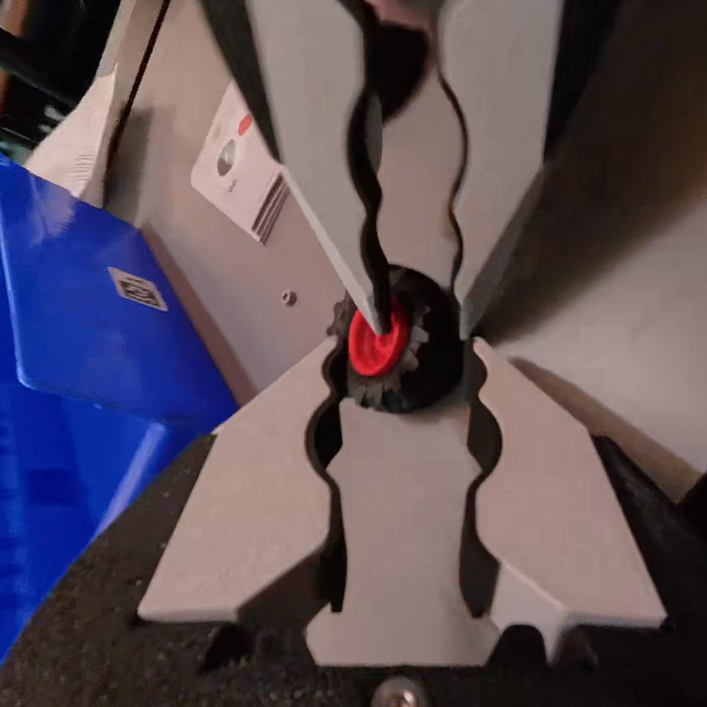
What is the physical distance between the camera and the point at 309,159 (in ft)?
0.426

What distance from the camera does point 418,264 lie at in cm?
19.7

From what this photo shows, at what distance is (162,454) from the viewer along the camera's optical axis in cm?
22.2

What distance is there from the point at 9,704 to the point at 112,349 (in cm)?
20.6

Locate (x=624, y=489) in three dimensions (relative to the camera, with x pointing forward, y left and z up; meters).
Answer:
(0.076, -0.049, -0.025)

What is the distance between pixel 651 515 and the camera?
0.070m

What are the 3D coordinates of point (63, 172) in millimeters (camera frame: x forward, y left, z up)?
(455, 251, 155)

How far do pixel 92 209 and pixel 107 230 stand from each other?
3.0 cm

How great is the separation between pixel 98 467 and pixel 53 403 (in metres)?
0.117

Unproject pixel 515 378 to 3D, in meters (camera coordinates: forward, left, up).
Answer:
(0.109, -0.041, -0.007)

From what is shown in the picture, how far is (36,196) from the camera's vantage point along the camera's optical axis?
1.160 ft

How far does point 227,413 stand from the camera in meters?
0.256

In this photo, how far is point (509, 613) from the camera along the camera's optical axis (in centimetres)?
6.4

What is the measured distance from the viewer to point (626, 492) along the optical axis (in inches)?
2.94

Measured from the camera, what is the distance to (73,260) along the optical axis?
30.2cm
